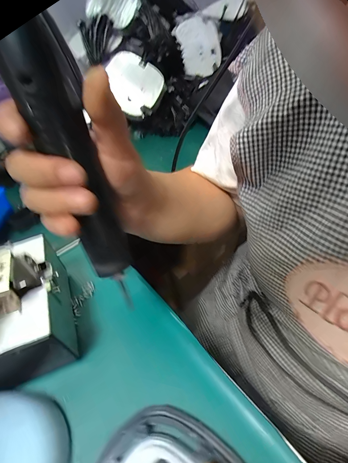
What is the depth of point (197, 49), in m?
0.614
